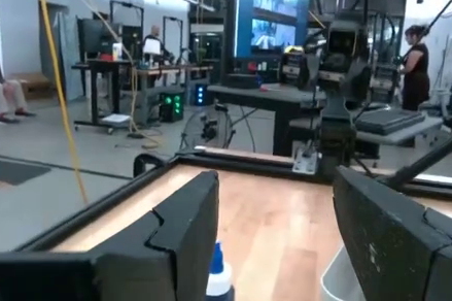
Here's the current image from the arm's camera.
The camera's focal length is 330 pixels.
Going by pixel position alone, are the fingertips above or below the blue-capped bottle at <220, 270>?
above
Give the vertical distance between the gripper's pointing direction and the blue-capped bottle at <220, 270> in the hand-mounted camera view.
down by 0.16 m
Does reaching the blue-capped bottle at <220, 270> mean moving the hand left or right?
left
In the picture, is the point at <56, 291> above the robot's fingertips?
no
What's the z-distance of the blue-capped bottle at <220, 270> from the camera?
0.28 m
